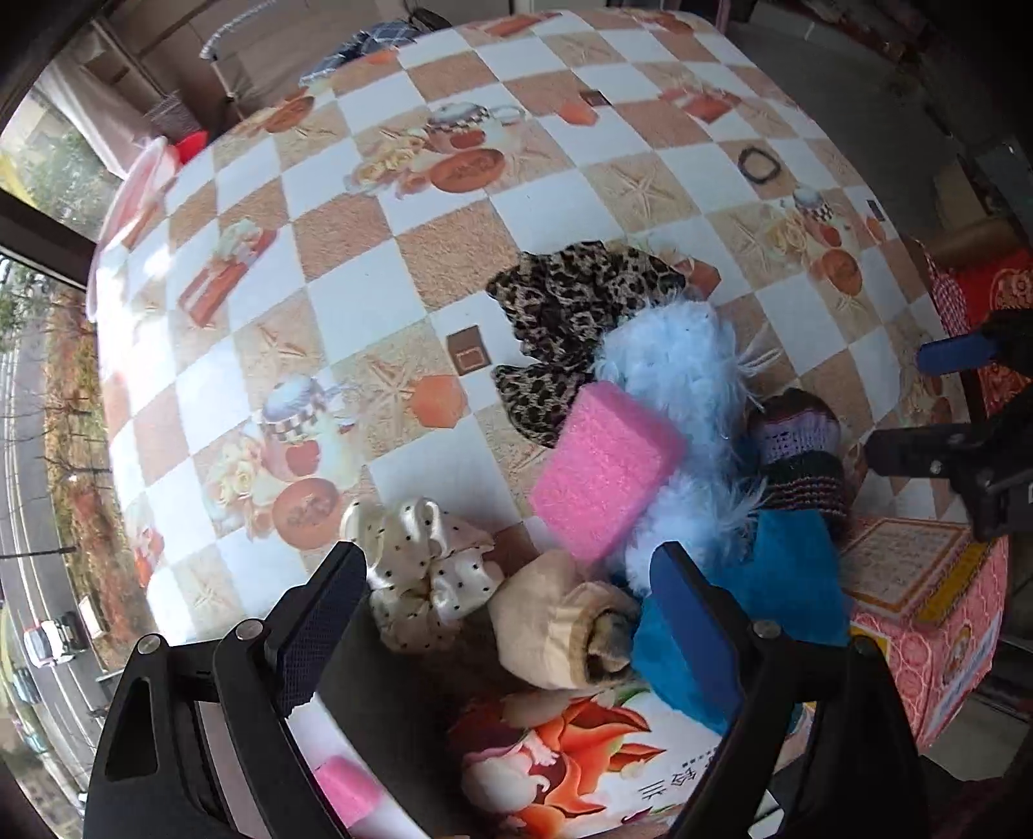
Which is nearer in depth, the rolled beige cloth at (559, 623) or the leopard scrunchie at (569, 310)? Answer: The nearer to the camera, of the rolled beige cloth at (559, 623) and the leopard scrunchie at (569, 310), is the rolled beige cloth.
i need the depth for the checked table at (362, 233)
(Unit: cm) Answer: The distance from the camera to the checked table at (362, 233) is 22.5 centimetres.
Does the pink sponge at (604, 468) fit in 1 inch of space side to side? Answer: no
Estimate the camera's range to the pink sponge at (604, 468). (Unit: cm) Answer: Measured from the camera, the pink sponge at (604, 468) is 14.9 centimetres away.
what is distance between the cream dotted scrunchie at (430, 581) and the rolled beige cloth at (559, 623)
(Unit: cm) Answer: Straight-line distance, the cream dotted scrunchie at (430, 581) to the rolled beige cloth at (559, 623): 6.1 centimetres.
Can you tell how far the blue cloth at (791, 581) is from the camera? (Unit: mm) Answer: Looking through the camera, the blue cloth at (791, 581) is about 98 millimetres away.
